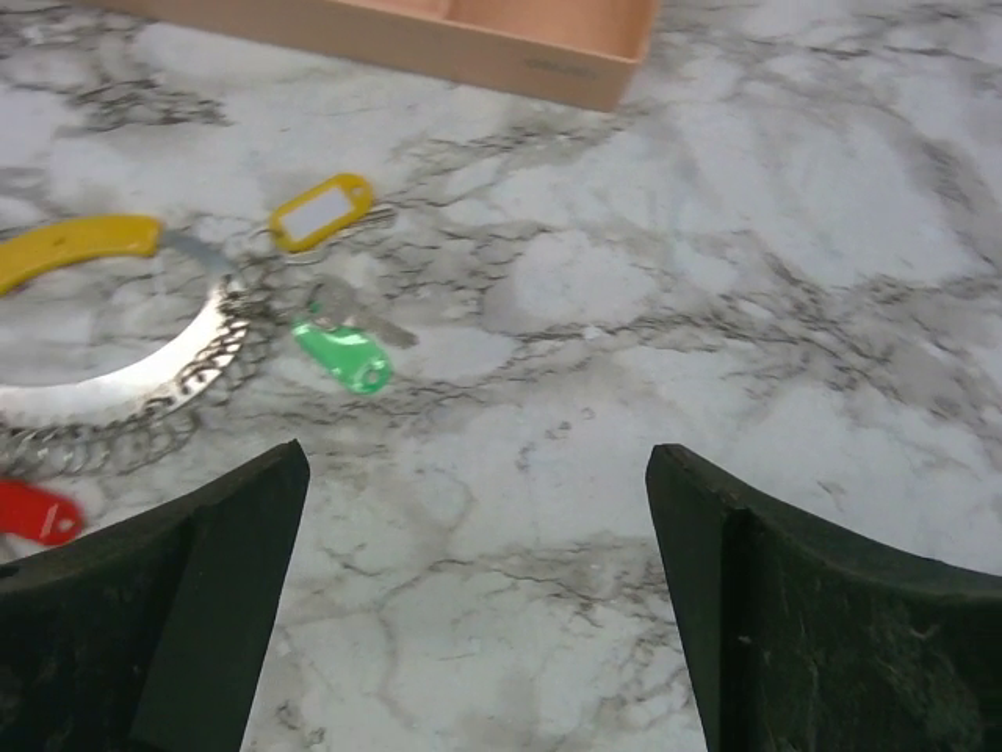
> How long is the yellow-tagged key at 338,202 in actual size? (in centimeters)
I'd put the yellow-tagged key at 338,202 at 4.8 centimetres.
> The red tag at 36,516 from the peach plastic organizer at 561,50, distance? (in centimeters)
Estimated: 28.9 centimetres.
